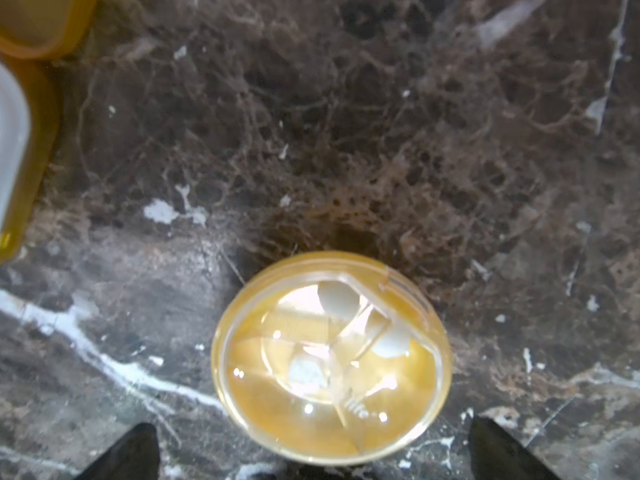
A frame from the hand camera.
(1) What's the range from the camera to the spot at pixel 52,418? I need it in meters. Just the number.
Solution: 0.140
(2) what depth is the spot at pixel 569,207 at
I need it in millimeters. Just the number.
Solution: 101
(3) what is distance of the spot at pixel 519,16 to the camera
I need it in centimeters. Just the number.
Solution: 8.6
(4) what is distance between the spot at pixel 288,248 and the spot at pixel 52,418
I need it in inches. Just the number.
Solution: 5.2
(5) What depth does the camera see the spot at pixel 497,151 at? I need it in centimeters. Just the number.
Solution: 9.7
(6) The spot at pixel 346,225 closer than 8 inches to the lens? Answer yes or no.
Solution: yes
